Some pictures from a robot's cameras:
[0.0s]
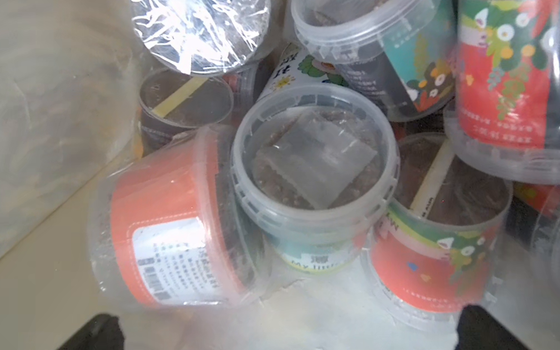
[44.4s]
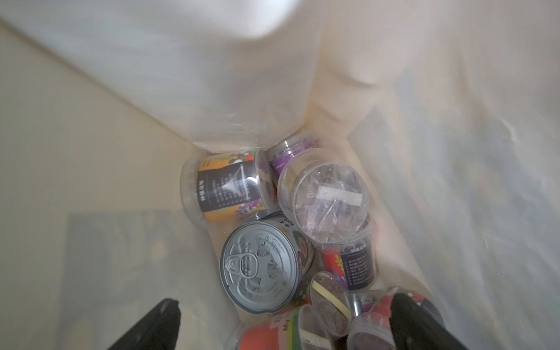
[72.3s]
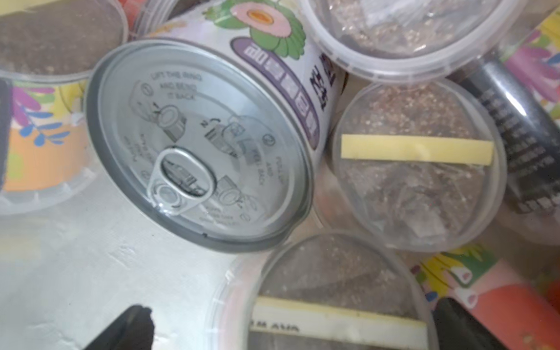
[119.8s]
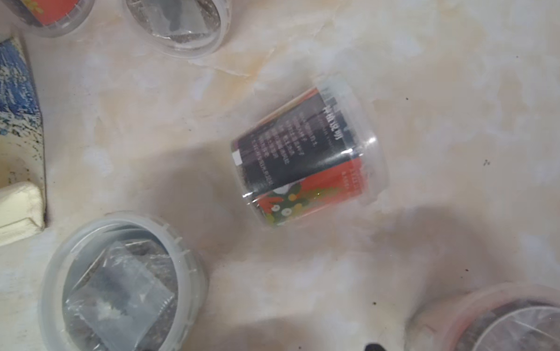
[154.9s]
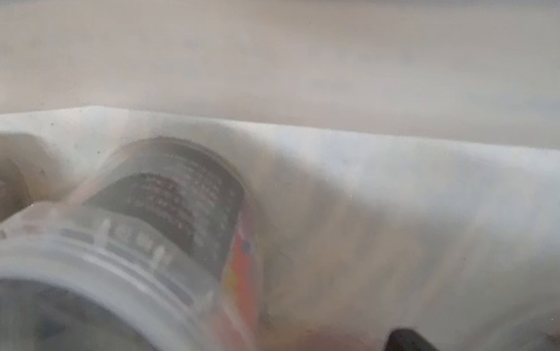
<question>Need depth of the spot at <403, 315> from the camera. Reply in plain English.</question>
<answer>The spot at <403, 315> appears at a camera distance of 19.2 cm.</answer>
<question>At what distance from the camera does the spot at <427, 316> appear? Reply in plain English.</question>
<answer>From the lens, the spot at <427, 316> is about 19.2 cm away.</answer>
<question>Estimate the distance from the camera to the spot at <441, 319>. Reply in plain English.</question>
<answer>The scene depth at the spot at <441, 319> is 19.2 cm.</answer>
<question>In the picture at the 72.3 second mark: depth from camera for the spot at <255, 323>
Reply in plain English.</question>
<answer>The scene depth at the spot at <255, 323> is 9.9 cm.</answer>
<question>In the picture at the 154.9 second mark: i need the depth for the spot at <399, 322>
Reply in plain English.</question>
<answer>From the lens, the spot at <399, 322> is about 19.1 cm away.</answer>
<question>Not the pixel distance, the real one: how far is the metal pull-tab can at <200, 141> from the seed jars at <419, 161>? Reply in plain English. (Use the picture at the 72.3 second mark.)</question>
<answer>The vector from the metal pull-tab can at <200, 141> to the seed jars at <419, 161> has a length of 7.7 cm.</answer>
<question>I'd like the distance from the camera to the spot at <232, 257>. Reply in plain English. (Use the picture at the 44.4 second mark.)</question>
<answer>The range from the camera to the spot at <232, 257> is 21.2 cm.</answer>
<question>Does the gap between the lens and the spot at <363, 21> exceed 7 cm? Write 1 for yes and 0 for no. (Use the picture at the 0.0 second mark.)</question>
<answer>1</answer>
